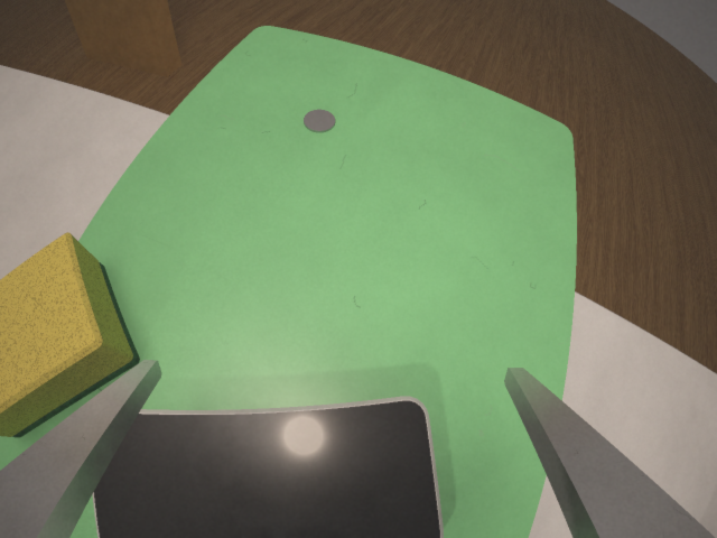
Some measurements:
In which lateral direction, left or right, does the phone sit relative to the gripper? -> left
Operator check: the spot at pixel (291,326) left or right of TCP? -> left
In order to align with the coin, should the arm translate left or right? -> left
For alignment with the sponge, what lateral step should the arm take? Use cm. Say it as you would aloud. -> ten centimetres left
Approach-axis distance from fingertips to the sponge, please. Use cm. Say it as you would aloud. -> two centimetres
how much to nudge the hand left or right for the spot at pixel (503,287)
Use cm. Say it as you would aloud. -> eight centimetres right
